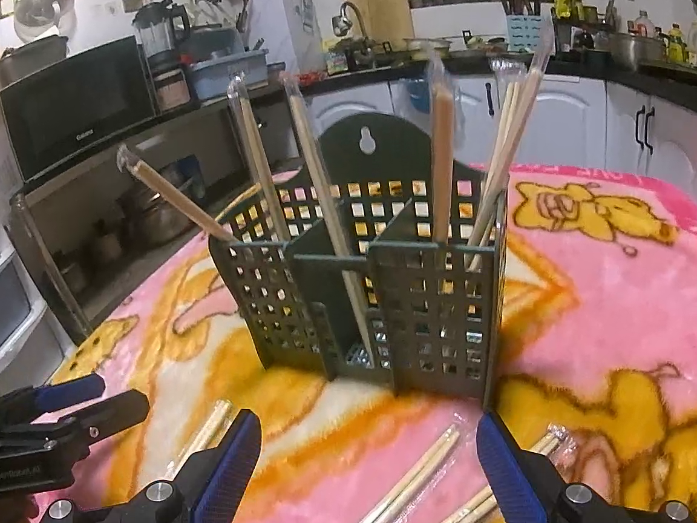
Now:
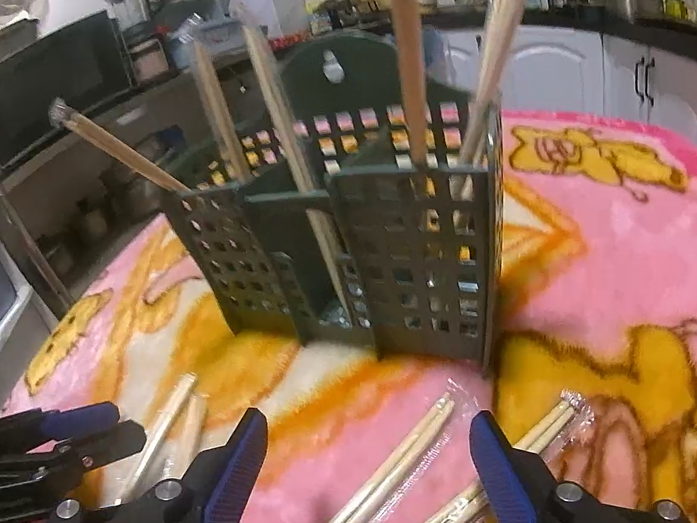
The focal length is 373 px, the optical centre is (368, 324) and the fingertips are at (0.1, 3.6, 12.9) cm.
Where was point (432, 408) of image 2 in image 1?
[440, 437]
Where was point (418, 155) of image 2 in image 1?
[441, 237]
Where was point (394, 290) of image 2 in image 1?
[412, 339]
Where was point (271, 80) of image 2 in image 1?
[313, 149]
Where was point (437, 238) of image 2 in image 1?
[450, 299]
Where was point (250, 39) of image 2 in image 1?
[295, 105]
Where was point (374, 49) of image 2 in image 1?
[404, 128]
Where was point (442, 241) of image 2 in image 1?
[454, 301]
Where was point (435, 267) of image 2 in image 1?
[448, 322]
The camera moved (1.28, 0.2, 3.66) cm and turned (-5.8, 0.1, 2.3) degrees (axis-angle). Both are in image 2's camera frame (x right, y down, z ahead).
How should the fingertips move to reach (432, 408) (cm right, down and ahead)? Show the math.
In image 1: (440, 437)
Lens distortion: too large to triangulate
Depth ≈ 17.6 cm
Right of the camera ≈ 3.1 cm
Down from the camera ≈ 4.1 cm
Offset = (right, down, depth) - fingertips = (3.1, 4.1, 17.6) - (0.1, 3.6, 12.9) = (3.0, 0.5, 4.7) cm
Between the fingers? no
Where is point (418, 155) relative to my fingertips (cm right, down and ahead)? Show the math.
In image 1: (441, 237)
Lens distortion: too large to triangulate
Depth ≈ 12.0 cm
Right of the camera ≈ 1.8 cm
Down from the camera ≈ -5.9 cm
Offset = (right, down, depth) - fingertips = (1.8, -5.9, 12.0) - (0.1, 3.6, 12.9) = (1.7, -9.5, -0.9) cm
Between the fingers? no
